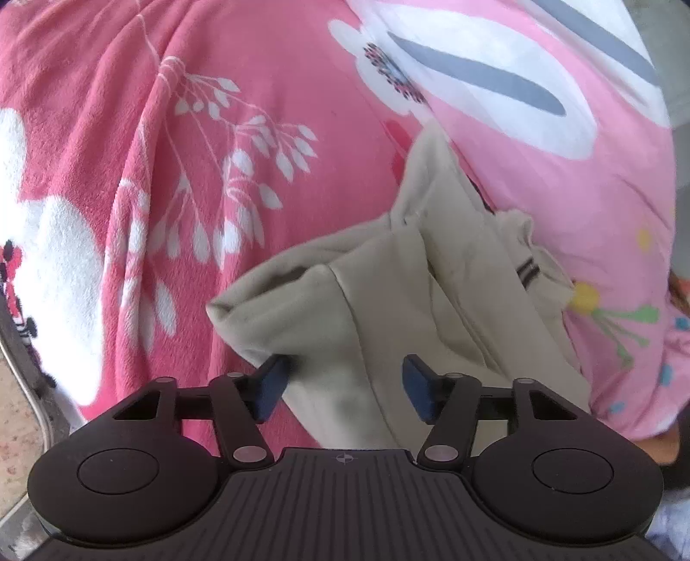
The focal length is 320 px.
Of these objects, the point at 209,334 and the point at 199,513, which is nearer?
the point at 199,513

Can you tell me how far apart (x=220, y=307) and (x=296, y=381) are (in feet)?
0.153

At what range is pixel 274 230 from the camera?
0.589 ft

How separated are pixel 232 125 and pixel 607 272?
0.503 metres

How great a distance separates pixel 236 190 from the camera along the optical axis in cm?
16.7

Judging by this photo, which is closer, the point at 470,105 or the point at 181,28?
the point at 181,28

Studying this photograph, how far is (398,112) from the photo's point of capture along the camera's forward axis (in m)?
0.343

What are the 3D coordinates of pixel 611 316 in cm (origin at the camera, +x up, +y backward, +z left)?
(-5.2, -37.6, -41.8)

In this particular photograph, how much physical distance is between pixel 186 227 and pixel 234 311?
0.054m

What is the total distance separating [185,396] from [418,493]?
70 mm

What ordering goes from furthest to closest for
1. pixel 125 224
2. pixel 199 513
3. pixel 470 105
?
pixel 470 105 → pixel 125 224 → pixel 199 513

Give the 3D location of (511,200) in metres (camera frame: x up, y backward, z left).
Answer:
(0.116, -0.395, -0.230)

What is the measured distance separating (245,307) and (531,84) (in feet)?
1.367

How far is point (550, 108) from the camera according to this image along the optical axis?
30.7cm

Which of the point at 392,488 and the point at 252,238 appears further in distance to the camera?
the point at 252,238

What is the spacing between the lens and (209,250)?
0.497 feet

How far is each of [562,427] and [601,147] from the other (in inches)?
18.74

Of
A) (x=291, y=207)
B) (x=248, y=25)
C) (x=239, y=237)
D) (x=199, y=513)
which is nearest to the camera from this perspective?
(x=199, y=513)

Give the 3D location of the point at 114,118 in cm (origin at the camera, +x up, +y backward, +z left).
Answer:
(9.4, -13.1, 13.2)

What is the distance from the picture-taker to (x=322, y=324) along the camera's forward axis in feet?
0.431

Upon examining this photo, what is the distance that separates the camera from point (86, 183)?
4.51 inches

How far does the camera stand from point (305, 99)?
240 mm

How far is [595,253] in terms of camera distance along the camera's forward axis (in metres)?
0.362
